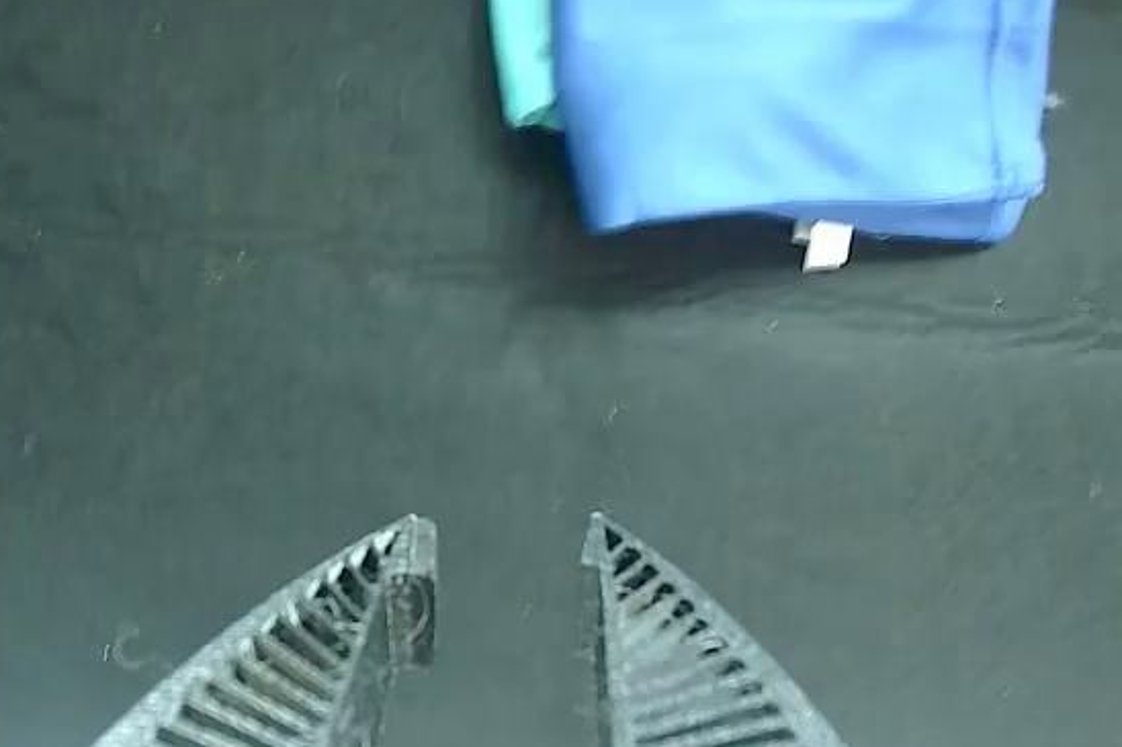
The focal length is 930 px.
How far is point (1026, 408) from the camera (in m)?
0.350
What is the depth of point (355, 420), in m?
0.311
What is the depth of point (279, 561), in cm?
29.9
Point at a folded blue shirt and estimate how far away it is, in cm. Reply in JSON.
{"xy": [795, 91], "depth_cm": 30.0}
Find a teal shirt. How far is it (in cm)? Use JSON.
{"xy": [523, 29], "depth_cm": 31.8}
